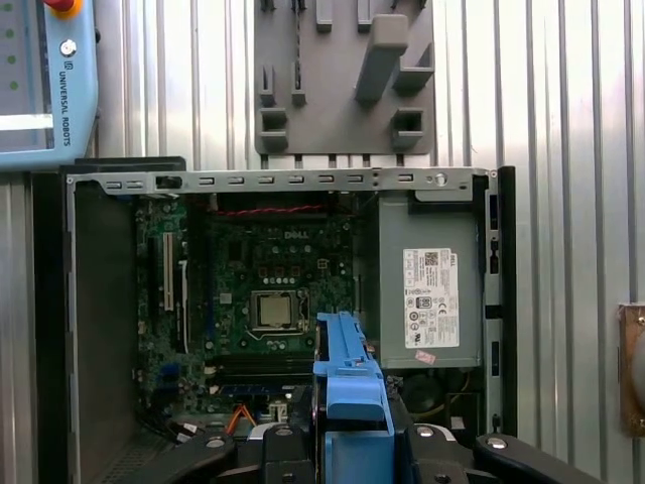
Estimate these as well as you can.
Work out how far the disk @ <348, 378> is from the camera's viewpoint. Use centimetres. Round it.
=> Around 14 centimetres.
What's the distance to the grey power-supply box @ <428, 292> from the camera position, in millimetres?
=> The grey power-supply box @ <428, 292> sits about 312 millimetres away.
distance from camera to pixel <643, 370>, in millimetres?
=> The camera is 451 millimetres from pixel <643, 370>.
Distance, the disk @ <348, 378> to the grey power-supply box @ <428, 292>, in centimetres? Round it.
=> Roughly 19 centimetres.
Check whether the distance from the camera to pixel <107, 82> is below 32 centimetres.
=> no
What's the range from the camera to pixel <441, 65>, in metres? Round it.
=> That's 0.47 metres.
